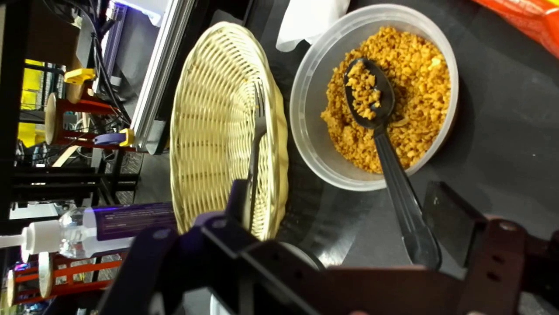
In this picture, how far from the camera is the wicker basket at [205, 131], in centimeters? 36.1
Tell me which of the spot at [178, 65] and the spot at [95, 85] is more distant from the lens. spot at [95, 85]
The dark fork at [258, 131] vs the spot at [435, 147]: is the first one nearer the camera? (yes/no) No.
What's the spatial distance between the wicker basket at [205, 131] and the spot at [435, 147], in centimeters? 25.1
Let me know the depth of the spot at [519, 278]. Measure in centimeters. 8.3
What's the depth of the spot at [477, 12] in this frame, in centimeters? 20.0
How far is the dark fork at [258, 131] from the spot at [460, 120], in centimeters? 17.5
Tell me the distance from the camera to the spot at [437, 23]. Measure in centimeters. 21.7
